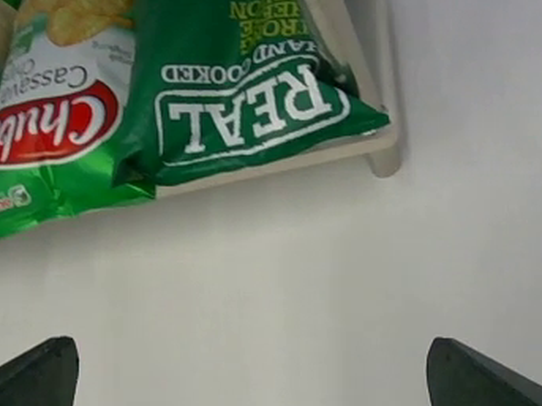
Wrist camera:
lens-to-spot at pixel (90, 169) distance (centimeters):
43.3
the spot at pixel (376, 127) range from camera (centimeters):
39.2
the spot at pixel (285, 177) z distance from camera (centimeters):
52.3
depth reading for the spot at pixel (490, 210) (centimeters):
44.6
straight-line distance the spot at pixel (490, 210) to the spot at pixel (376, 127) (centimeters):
11.8
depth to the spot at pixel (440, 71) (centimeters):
51.6
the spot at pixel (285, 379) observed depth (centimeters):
44.1
